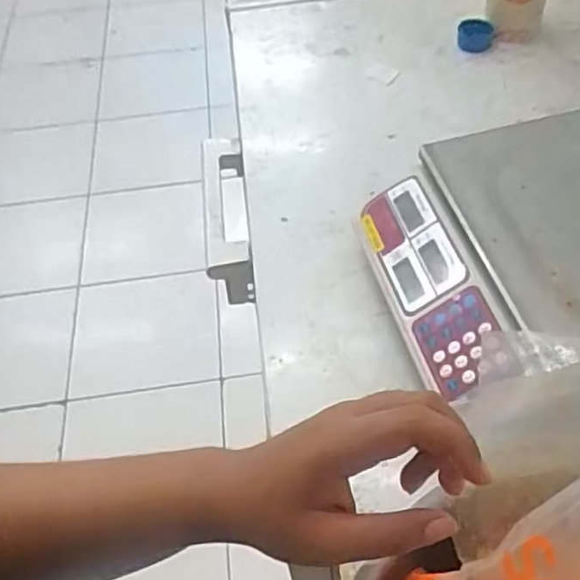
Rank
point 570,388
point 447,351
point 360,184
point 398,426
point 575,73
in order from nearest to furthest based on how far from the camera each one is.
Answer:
point 398,426
point 570,388
point 447,351
point 360,184
point 575,73

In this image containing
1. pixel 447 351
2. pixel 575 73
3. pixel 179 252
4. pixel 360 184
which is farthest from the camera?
pixel 179 252

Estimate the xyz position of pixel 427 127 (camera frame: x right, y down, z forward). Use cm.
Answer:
(20.1, -22.4, 98.4)

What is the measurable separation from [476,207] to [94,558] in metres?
0.490

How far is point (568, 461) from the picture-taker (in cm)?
45.9

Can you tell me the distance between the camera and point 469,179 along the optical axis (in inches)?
28.23

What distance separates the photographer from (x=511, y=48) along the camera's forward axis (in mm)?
1054

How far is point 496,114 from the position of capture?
100.0cm

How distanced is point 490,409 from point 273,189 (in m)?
0.530

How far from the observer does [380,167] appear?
2.948 ft

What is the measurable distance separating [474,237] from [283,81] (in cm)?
52.0

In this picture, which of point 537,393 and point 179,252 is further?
point 179,252

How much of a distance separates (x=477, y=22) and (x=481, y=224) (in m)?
0.540

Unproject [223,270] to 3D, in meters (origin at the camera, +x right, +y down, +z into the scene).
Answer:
(-0.077, -0.018, 0.843)

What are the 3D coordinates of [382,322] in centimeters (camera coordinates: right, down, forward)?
(10.6, 3.9, 74.4)

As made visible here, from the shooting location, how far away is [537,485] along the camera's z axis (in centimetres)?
46.2

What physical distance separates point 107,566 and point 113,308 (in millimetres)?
1855

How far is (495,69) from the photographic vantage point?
1029mm

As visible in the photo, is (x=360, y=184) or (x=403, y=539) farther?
(x=360, y=184)

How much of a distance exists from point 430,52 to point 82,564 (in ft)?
2.913

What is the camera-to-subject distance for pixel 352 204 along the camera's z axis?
84.7 centimetres

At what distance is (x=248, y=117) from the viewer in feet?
3.350

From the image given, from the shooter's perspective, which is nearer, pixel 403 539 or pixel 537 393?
pixel 403 539
